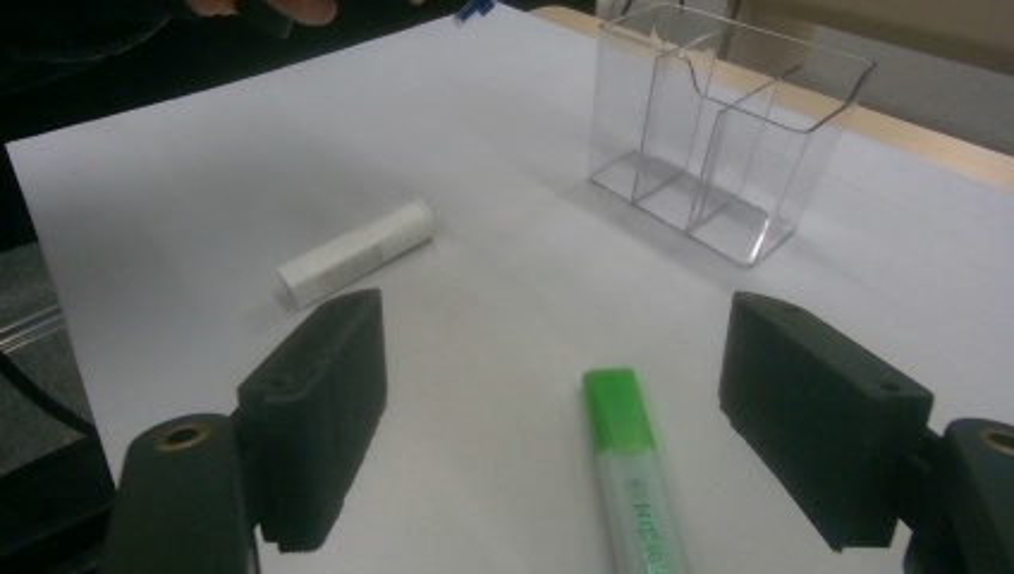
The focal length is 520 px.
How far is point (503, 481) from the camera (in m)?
0.212
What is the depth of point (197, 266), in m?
0.306
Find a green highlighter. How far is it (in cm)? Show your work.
Location: (630, 472)
Opposite edges: (598, 483), (661, 466)
Span in pixels = √((661 − 598)² + (483 − 466)²) = 65 px
Physical span ≈ 2.5 cm
Depth = focal length × physical span ÷ span in pixels = 520 × 2.5 ÷ 65 = 20.0 cm
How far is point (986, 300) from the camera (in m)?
0.274
